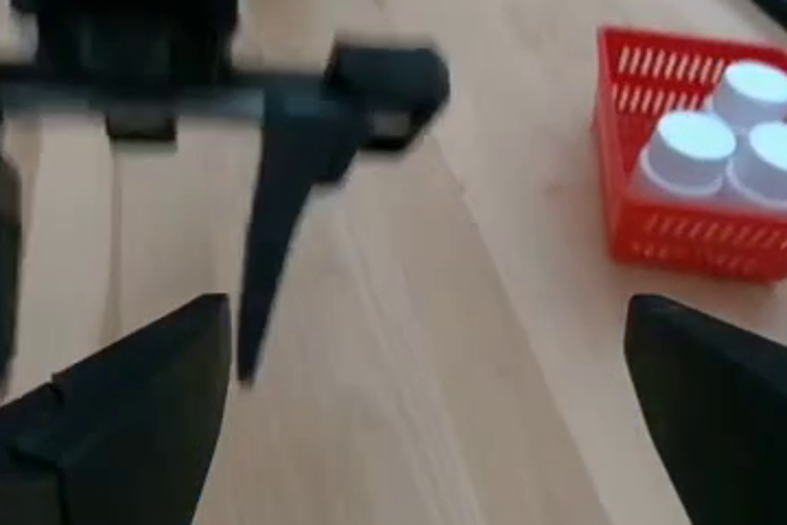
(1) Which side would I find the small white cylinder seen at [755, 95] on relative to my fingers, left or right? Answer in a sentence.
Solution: To line up with the small white cylinder seen at [755, 95], the gripper must shift right.
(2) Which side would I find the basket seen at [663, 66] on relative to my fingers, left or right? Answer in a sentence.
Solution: To line up with the basket seen at [663, 66], the gripper must shift right.
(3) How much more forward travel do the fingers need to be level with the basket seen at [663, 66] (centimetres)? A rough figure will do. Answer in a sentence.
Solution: The remaining forward travel before the fingers are even with the basket seen at [663, 66] is 34 cm.
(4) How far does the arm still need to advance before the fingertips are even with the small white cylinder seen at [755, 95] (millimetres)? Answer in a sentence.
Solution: In the gripper's forward direction, the gap from the tips to the small white cylinder seen at [755, 95] measures 253 mm.
